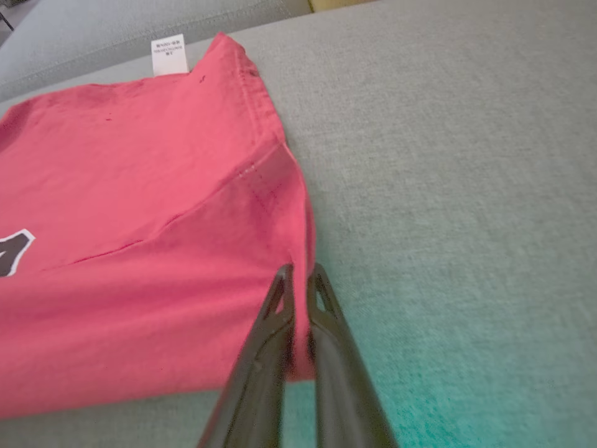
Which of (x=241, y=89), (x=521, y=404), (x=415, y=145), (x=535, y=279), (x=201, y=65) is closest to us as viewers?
(x=521, y=404)

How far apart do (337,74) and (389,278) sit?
14.9 centimetres

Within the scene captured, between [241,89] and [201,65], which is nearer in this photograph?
[241,89]

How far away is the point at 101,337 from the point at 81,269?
0.033m

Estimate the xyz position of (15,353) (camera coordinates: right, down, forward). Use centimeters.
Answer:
(-12.1, 5.5, 12.2)

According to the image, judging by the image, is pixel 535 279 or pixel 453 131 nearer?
pixel 535 279

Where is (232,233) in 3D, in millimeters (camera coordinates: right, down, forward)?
(-29, 4, 136)

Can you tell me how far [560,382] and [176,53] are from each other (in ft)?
1.026

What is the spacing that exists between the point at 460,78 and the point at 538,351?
0.525 ft

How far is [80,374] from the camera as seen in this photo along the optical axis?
0.116 meters

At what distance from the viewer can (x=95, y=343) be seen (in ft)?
0.395

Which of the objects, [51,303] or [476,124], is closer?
[51,303]

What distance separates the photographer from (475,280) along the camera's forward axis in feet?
0.389

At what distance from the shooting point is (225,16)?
17.63 inches

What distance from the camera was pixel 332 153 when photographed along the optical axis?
167 millimetres

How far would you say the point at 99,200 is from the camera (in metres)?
0.171

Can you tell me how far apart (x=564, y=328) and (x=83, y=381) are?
0.604 feet

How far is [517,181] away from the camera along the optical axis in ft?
0.463

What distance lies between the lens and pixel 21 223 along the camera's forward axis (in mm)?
170

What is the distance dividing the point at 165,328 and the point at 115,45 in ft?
1.620

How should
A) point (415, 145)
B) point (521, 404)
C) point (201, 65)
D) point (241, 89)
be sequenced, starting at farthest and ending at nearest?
point (201, 65)
point (241, 89)
point (415, 145)
point (521, 404)

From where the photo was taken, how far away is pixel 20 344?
125 mm

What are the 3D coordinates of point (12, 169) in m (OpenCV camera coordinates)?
(-0.193, -0.037, 0.204)
